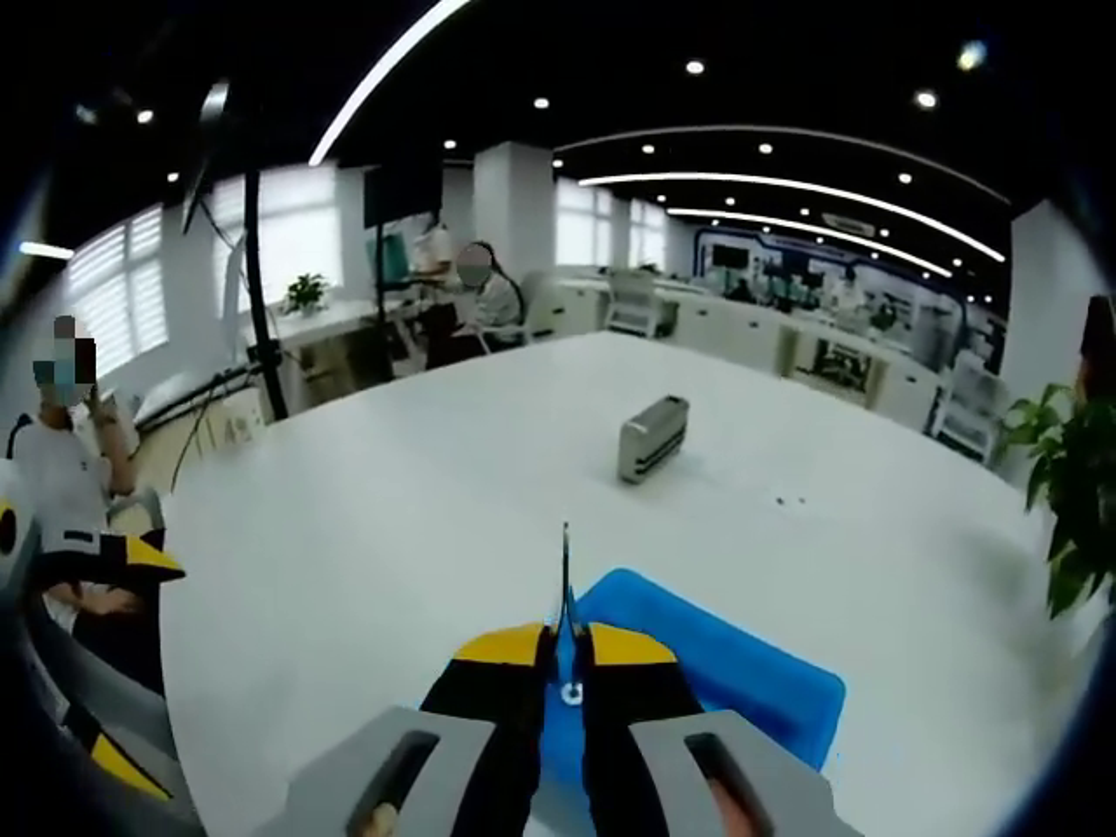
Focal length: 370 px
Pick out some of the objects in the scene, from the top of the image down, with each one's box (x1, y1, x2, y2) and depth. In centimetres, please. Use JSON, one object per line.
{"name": "computer monitor", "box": [364, 150, 443, 228], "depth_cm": 131.2}
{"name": "computer monitor", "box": [711, 244, 750, 270], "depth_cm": 449.4}
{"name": "computer monitor", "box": [781, 249, 809, 276], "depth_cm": 416.5}
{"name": "office chair", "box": [605, 272, 661, 338], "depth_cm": 280.5}
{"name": "green potted plant", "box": [284, 274, 326, 314], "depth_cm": 222.7}
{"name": "white cabinet", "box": [551, 286, 603, 337], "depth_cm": 324.3}
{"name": "white cabinet", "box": [673, 296, 729, 359], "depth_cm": 244.1}
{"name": "white desk", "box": [241, 298, 405, 350], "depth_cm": 187.8}
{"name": "white cabinet", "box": [725, 305, 783, 375], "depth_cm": 221.1}
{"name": "gray metal box", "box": [617, 396, 689, 483], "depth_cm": 37.3}
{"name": "blue plastic tray", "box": [542, 568, 846, 788], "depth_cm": 14.7}

